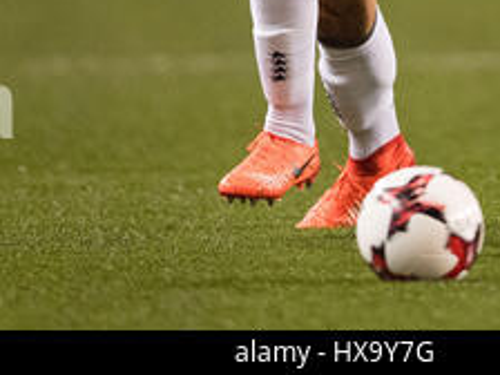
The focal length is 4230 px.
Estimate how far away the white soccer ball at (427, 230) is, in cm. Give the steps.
Opposite edges: (355, 224), (485, 224)
Real span ≈ 27.6 cm
Span in pixels = 485 − 355 = 130 px
Depth = focal length × real span / span in pixels = 4230 × 27.6 / 130 = 898.1 cm
